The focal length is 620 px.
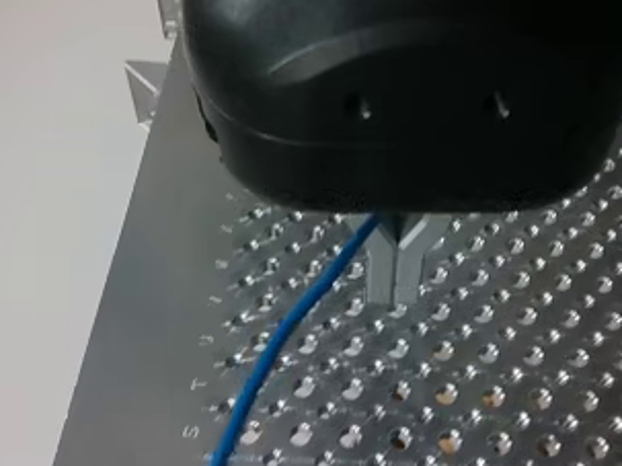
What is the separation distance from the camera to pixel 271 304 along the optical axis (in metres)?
0.286

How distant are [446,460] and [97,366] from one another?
0.485ft

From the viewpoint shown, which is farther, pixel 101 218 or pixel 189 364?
pixel 101 218

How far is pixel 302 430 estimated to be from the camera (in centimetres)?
24.7

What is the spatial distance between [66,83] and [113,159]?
0.079 metres

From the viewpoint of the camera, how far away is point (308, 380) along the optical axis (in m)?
0.261

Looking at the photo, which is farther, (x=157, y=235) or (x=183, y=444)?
(x=157, y=235)

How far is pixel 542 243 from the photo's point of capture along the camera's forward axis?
30.8 centimetres

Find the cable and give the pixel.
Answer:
[271, 352]

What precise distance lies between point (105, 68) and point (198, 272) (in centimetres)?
18.1

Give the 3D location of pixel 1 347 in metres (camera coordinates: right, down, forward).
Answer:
(-0.132, 0.049, 0.273)

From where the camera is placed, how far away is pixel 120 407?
0.253 metres

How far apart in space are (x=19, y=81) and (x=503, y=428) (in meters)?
0.336

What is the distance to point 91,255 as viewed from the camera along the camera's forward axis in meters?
0.304

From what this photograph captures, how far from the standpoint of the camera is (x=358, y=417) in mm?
251

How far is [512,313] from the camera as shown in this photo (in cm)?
28.2

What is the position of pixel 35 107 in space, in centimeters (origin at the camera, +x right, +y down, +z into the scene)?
(-15.8, -7.2, 37.4)

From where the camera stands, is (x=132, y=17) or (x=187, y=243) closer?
(x=187, y=243)
